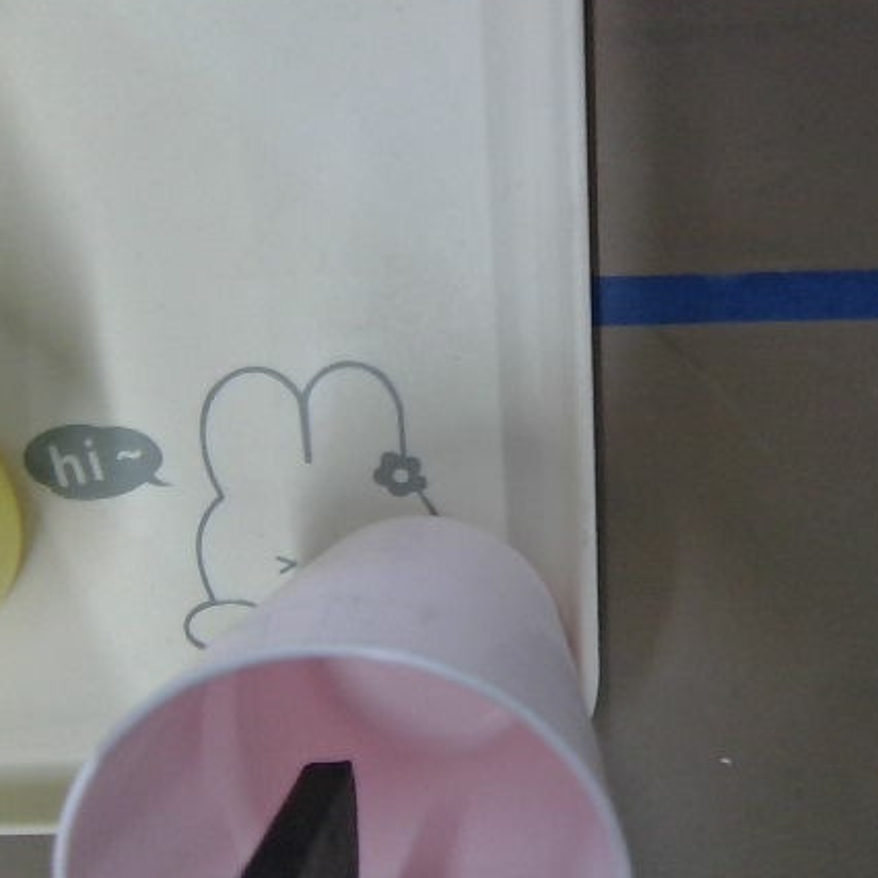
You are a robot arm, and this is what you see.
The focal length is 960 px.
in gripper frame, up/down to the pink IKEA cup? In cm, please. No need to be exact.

3 centimetres up.

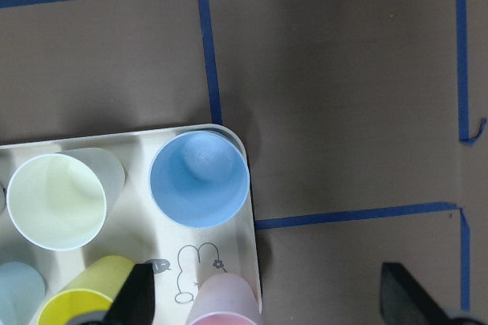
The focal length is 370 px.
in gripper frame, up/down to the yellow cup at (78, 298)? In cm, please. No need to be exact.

11 centimetres down.

